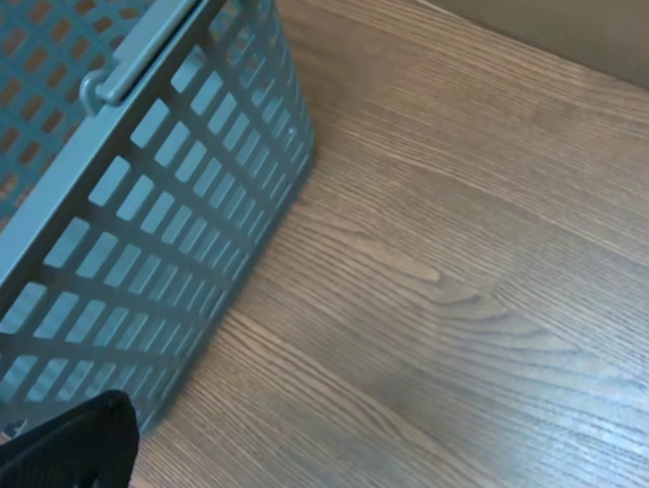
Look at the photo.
Is the basket at column 94, row 193 left or right of the robot hand?
1. right
2. left
2

How deep is the basket at column 94, row 193 relative to the fingertips, in the gripper's pointing direction?
1. 16.3 cm
2. 25.5 cm
1

